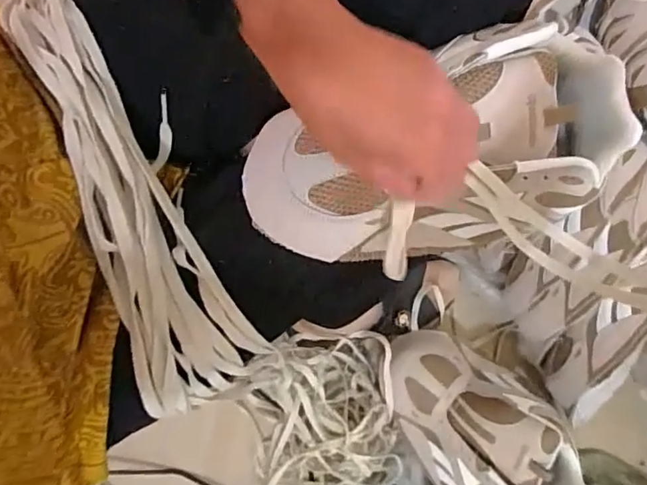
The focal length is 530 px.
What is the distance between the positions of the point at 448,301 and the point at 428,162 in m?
0.456

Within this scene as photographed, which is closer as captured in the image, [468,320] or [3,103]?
[3,103]

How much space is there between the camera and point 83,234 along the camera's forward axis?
33.4 cm

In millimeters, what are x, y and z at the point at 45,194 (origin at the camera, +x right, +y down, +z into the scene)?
(-155, -30, 309)

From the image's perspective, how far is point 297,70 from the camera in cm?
22.5

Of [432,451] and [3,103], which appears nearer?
[3,103]

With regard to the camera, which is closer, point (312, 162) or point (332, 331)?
point (312, 162)

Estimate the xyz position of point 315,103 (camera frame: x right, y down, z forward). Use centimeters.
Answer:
(-0.3, -6.4, 23.3)

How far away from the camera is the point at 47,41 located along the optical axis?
0.331 meters

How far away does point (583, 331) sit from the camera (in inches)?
23.64

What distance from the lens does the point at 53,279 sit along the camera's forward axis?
32.0 centimetres

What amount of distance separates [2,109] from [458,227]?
0.952 ft

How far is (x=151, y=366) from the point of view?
1.113ft

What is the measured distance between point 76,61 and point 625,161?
1.714 ft

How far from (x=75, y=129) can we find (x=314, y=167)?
15.2 cm

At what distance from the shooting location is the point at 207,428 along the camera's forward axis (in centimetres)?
71.5

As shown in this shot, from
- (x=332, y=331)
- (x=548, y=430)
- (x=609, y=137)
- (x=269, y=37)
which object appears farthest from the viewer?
(x=332, y=331)

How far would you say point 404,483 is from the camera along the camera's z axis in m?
0.679

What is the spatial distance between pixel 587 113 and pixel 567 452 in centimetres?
43.1

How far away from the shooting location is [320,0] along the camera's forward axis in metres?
0.227

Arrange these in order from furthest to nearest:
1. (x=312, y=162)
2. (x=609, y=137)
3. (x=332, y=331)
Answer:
1. (x=332, y=331)
2. (x=609, y=137)
3. (x=312, y=162)

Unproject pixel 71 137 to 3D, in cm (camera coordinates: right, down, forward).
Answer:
(-15.5, -6.7, 33.2)

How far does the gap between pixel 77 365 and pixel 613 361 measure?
0.519m
